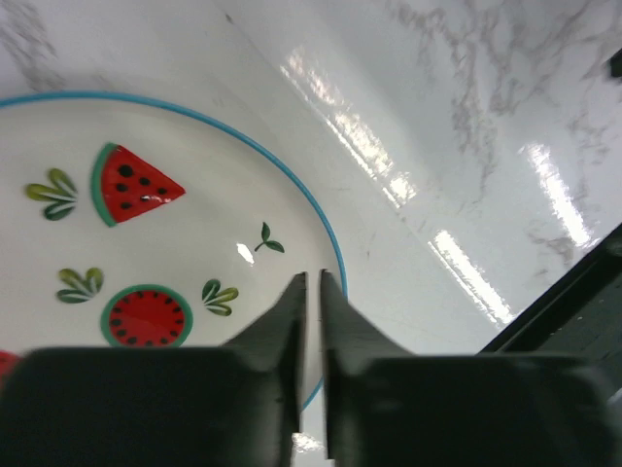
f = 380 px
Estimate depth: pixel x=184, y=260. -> 18.6 cm from the camera.
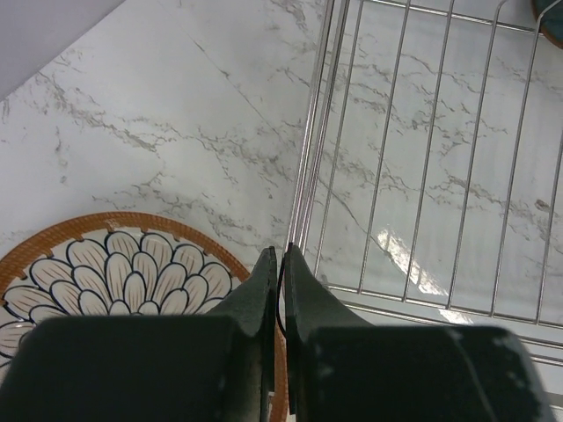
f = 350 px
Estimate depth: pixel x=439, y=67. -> 25.4 cm from the camera.
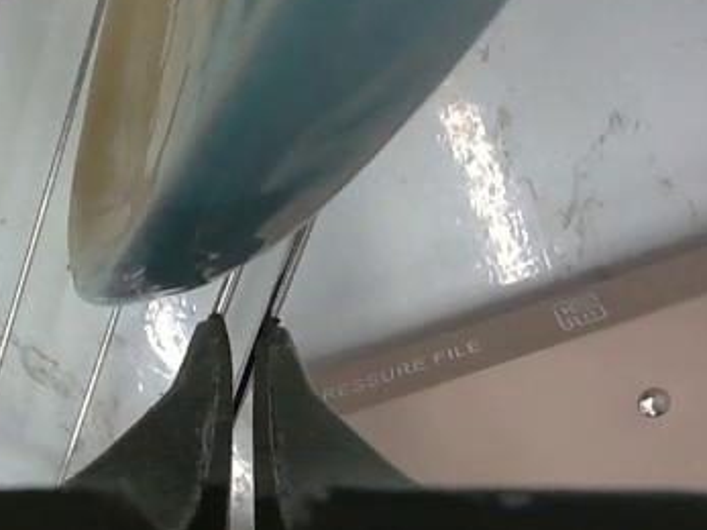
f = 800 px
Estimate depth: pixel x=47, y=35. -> 23.0 cm from the camera.
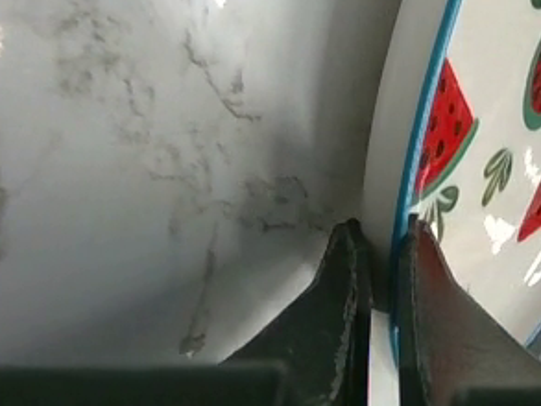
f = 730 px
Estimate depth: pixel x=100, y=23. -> 8.9 cm from the camera.
